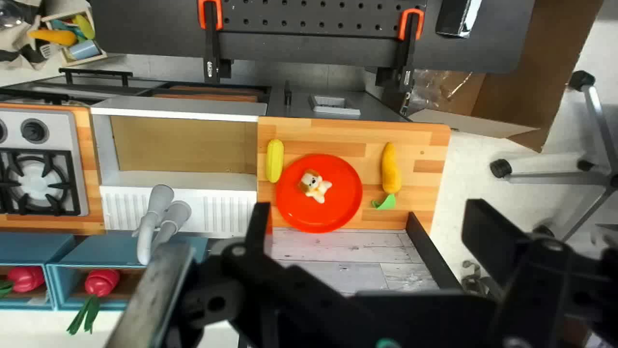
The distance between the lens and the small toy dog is 68.7 cm.
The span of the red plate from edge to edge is 17.6 cm.
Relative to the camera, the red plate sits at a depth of 73.5 cm.
